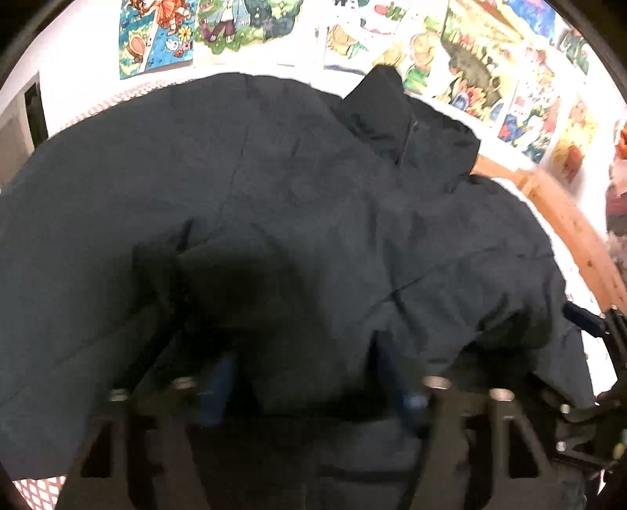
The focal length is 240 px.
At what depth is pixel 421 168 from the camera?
0.845ft

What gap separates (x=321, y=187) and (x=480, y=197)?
0.793ft

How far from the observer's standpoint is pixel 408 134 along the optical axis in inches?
9.34

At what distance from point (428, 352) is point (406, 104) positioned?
26.5cm

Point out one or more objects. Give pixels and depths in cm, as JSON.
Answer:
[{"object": "large dark navy padded jacket", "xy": [313, 195], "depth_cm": 16.3}]

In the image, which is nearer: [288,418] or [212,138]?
[288,418]

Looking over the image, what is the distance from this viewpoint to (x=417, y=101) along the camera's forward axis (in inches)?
10.29

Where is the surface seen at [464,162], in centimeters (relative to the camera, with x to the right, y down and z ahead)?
(22.9, -16.2, 27.6)

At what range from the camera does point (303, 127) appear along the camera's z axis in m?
0.180

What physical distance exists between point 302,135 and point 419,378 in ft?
0.616

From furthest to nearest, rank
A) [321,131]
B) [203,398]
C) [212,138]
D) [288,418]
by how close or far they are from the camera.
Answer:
[321,131], [212,138], [288,418], [203,398]

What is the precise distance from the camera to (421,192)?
0.247 metres

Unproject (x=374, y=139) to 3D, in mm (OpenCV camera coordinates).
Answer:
(72, -148, 235)

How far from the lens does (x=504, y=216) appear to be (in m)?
0.239

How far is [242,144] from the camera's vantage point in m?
0.151

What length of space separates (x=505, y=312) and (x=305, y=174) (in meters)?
0.186

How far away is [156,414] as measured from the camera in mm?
51

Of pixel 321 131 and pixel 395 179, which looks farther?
pixel 395 179
